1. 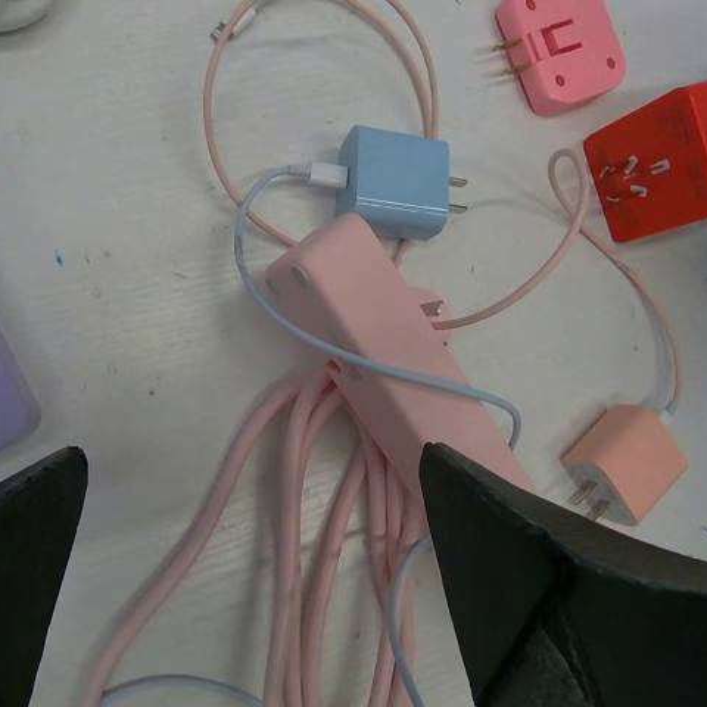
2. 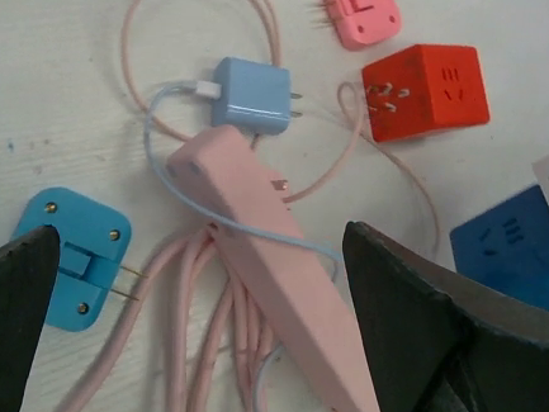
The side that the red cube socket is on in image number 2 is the right.
